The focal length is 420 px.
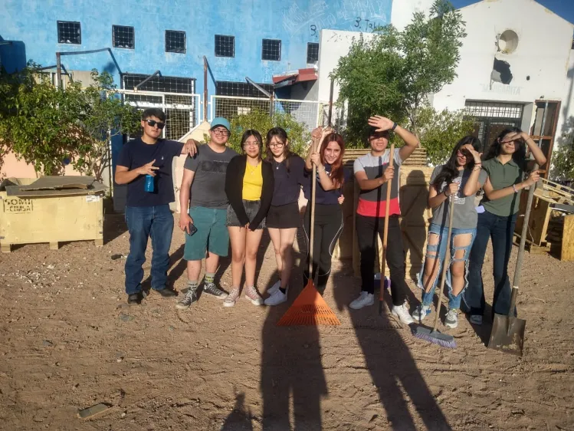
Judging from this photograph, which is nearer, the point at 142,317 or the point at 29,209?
the point at 142,317

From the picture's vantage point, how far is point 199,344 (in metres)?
3.80

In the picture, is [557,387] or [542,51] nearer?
[557,387]

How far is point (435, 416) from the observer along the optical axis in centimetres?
291

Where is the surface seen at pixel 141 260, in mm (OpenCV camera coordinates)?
(-1553, 478, 4509)

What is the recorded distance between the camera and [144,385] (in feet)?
10.4

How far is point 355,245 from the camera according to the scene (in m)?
5.68

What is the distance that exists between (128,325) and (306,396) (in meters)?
2.00

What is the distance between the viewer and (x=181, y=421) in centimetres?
279

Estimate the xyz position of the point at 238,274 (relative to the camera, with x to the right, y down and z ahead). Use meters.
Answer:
(-0.52, 0.63, 4.52)

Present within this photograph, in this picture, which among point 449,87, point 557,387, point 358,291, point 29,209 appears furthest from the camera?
point 449,87

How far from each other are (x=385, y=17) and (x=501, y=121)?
8.33 metres

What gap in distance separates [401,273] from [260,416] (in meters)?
2.08

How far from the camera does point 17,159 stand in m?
9.39

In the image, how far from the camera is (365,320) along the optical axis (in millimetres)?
4339

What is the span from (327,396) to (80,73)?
12.9 meters

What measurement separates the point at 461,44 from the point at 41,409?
477 inches

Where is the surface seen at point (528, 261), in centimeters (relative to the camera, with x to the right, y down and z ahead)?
(375, 72, 656)

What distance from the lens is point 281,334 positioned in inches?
157

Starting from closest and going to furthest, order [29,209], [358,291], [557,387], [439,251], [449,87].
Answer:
[557,387], [439,251], [358,291], [29,209], [449,87]

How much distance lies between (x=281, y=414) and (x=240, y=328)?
4.29 ft

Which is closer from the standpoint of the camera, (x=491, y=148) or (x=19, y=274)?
(x=491, y=148)

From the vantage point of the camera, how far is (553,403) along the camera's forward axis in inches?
122
